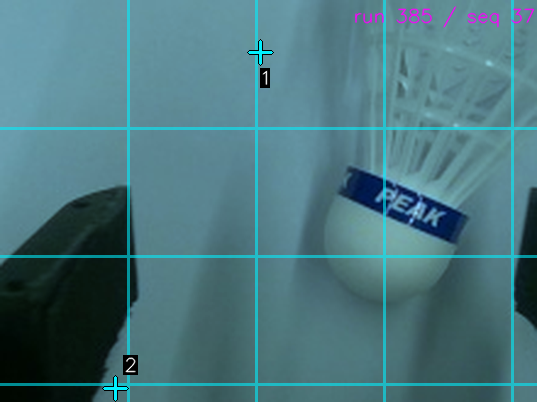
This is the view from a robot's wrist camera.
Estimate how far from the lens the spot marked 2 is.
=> 0.125 m
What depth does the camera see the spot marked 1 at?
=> 0.142 m
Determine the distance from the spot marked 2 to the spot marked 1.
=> 0.092 m
